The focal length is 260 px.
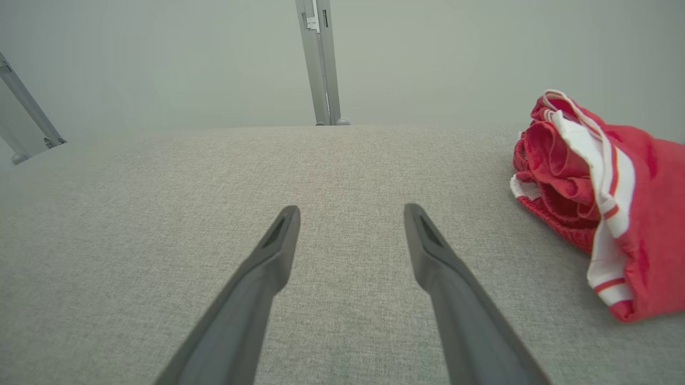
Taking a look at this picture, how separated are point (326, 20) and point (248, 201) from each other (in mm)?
528

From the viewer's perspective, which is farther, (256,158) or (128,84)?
(128,84)

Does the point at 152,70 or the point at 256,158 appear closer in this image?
the point at 256,158

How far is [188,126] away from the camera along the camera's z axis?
816mm

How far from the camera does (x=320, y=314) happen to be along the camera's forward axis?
0.17m

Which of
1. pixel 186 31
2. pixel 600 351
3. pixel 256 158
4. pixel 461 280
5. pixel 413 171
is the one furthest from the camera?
pixel 186 31

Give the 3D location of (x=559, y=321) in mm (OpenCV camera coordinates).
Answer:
(131, 79, 158)

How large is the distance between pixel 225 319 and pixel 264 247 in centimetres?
2.5

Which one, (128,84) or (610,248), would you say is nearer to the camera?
(610,248)

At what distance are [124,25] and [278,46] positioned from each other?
41.0 centimetres

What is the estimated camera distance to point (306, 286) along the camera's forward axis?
0.19m

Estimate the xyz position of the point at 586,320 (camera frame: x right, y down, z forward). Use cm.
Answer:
(14.8, 7.8, 15.7)

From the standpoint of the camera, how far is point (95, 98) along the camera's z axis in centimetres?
79.4

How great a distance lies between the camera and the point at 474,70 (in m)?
0.62

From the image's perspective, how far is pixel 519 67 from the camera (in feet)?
1.99

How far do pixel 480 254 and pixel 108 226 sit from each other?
0.34 m

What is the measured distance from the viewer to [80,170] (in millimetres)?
371

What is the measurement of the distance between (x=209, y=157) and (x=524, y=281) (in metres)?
0.37

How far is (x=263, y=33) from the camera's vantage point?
24.76 inches

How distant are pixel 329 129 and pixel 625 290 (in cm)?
36.1

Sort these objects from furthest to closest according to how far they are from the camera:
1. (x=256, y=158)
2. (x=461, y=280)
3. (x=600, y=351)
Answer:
(x=256, y=158) → (x=600, y=351) → (x=461, y=280)

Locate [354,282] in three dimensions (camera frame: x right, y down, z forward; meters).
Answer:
(0.007, 0.064, 0.189)

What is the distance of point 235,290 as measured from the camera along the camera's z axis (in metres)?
0.07
